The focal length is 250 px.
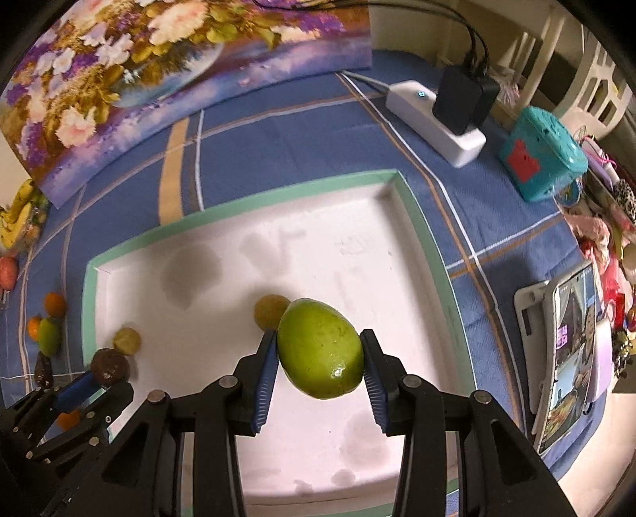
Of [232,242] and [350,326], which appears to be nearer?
[350,326]

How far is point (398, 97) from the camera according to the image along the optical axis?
20.0 centimetres

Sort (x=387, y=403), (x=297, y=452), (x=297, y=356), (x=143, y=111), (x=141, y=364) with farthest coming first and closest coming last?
1. (x=143, y=111)
2. (x=141, y=364)
3. (x=297, y=452)
4. (x=297, y=356)
5. (x=387, y=403)

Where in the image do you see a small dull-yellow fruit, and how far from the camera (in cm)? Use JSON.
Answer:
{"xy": [268, 316], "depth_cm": 14.3}

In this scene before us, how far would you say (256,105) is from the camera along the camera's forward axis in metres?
0.24

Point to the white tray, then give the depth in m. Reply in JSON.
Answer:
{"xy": [417, 222], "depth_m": 0.154}

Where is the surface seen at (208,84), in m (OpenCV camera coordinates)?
(-0.139, -0.242, 0.221)

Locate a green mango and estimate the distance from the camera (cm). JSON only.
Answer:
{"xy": [320, 348], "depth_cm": 9.2}

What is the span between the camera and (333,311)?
106mm

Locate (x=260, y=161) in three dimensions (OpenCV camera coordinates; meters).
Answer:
(-0.051, -0.101, 0.200)

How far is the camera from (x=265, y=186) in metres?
0.19

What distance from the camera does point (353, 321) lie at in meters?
0.16

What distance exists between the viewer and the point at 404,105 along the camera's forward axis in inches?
7.91

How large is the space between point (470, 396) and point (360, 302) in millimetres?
103

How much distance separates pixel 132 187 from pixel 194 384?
0.752ft

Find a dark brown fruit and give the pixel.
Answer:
(109,366)

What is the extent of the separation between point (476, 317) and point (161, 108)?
0.42 m

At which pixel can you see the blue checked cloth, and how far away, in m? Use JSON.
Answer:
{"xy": [278, 131], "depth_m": 0.215}

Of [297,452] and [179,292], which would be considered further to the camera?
[179,292]

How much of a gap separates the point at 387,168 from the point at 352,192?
51 mm

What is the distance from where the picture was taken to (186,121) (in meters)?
0.24

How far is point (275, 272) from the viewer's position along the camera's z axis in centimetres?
17.1
